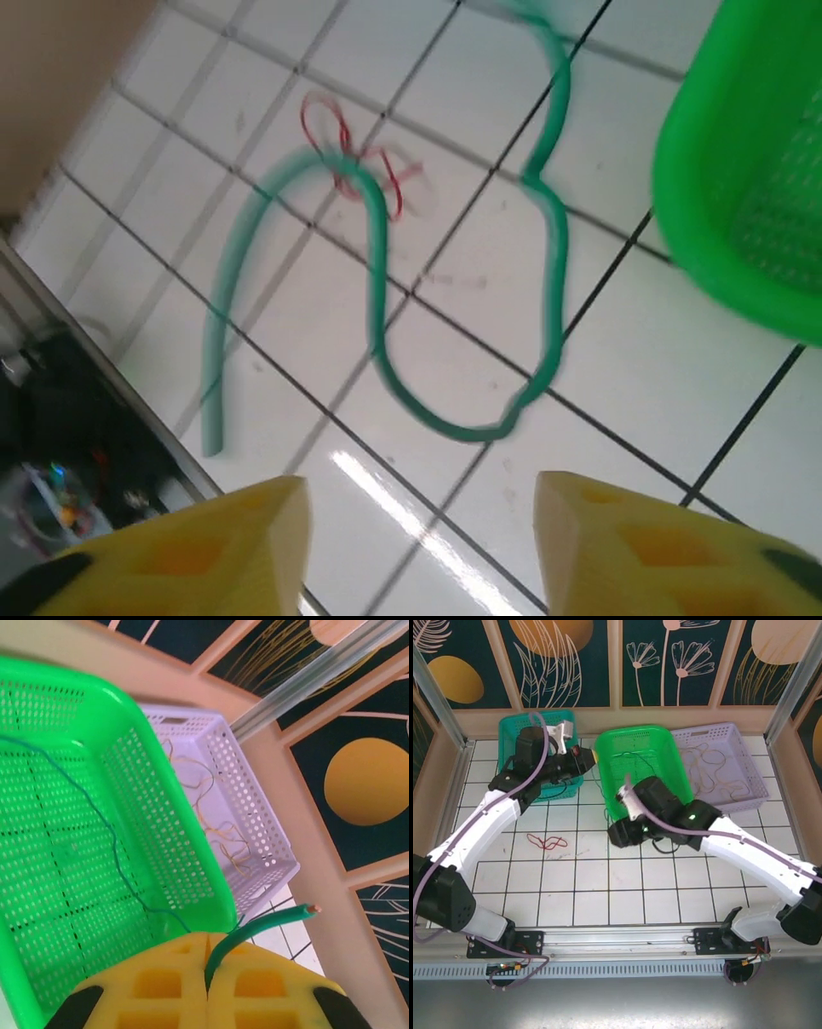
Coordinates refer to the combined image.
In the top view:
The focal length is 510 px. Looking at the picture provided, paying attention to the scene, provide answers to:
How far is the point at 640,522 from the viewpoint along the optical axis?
0.231 feet

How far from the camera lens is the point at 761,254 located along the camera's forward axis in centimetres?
26.8

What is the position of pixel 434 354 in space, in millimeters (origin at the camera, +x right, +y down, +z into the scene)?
(16, 27, 329)

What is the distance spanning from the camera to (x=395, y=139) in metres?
0.37

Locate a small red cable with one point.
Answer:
(343, 130)

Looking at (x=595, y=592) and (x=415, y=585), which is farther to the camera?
(x=415, y=585)

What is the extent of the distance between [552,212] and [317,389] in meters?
0.20

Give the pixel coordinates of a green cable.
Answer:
(378,293)

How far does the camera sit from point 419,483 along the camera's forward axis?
0.32 metres

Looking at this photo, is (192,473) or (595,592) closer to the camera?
(595,592)

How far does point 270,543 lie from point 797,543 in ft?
0.92

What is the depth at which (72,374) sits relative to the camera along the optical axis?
437mm

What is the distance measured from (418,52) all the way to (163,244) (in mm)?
267

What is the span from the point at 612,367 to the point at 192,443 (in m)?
0.31

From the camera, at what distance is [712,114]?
20.7 centimetres

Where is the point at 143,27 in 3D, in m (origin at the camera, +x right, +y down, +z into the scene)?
(-0.270, -0.289, 0.508)

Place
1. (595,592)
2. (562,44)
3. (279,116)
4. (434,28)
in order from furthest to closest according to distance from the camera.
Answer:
(279,116) > (434,28) > (562,44) > (595,592)

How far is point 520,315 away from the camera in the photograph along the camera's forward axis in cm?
31.3

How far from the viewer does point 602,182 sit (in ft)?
1.01
